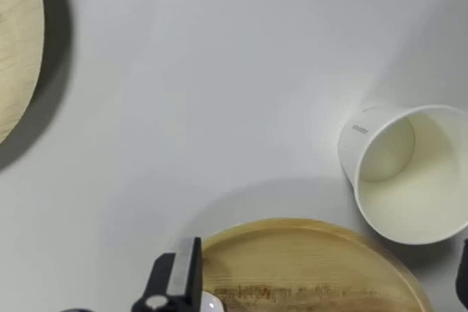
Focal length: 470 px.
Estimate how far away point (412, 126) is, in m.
0.336
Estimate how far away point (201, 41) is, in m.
0.319
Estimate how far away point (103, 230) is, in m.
0.357
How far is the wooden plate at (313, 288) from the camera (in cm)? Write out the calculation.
True size ~ 15.3 cm
Edge pixels: (218, 297), (418, 286)
Size in the image = sqrt((418 - 218)**2 + (297 - 286)**2) = 200 px
Distance from the camera = focal length * true size / size in the image = 470 * 15.3 / 200 = 36.0 cm
